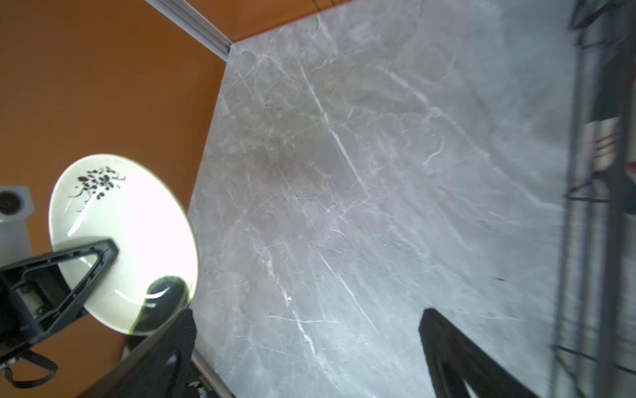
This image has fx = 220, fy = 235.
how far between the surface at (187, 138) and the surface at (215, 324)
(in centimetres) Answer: 46.7 cm.
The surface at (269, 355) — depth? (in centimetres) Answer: 37.7 cm.
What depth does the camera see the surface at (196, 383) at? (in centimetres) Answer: 45.0 cm.
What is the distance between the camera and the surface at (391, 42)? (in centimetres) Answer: 34.8 cm.
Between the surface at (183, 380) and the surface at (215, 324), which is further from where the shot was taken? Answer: The surface at (215, 324).
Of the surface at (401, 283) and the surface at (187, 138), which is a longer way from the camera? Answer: The surface at (187, 138).
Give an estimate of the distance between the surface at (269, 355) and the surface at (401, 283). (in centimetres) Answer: 25.7 cm.
